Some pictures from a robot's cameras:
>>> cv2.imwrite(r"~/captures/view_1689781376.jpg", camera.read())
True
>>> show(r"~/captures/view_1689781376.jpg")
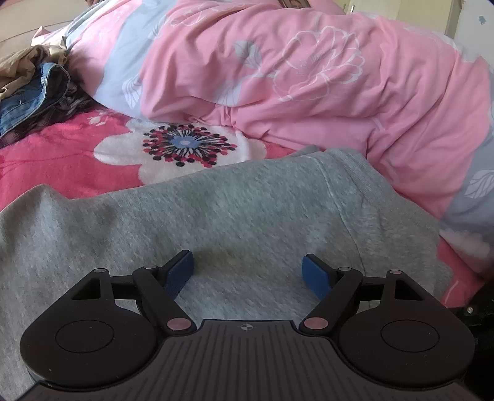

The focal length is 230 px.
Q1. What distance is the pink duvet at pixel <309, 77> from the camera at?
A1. 0.233 m

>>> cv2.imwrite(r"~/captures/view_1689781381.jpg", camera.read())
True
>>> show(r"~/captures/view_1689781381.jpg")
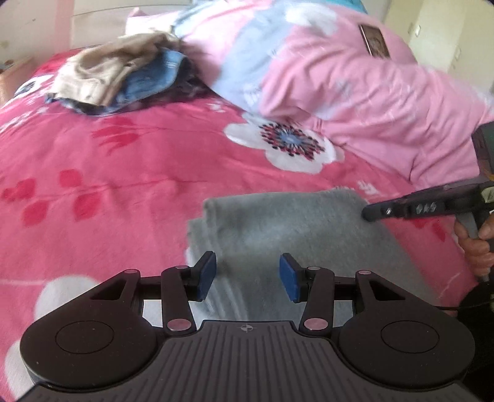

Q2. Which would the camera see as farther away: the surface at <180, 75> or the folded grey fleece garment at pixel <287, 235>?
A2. the surface at <180, 75>

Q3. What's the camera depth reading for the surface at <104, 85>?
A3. 0.333 m

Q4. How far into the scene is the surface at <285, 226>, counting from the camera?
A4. 0.190 m

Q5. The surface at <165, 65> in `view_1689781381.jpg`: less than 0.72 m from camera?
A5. yes

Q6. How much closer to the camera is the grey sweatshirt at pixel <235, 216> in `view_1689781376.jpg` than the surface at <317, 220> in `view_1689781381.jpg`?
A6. 0.034 m

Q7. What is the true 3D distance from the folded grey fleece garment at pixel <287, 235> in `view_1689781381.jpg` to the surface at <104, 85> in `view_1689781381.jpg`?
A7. 0.415 m

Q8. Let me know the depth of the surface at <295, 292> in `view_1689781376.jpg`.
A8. 0.140 m

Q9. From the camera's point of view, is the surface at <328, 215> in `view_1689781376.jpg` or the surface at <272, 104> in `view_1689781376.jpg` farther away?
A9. the surface at <272, 104> in `view_1689781376.jpg`

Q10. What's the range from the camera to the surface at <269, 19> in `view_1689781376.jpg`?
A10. 0.205 m

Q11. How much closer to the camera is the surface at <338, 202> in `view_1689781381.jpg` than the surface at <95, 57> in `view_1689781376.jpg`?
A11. 0.074 m

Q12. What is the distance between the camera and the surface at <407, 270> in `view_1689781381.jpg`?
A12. 0.204 m

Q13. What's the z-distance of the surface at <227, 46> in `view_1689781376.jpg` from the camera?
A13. 0.226 m

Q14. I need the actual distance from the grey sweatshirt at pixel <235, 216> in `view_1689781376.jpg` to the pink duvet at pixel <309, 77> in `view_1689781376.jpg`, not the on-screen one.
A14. 0.183 m

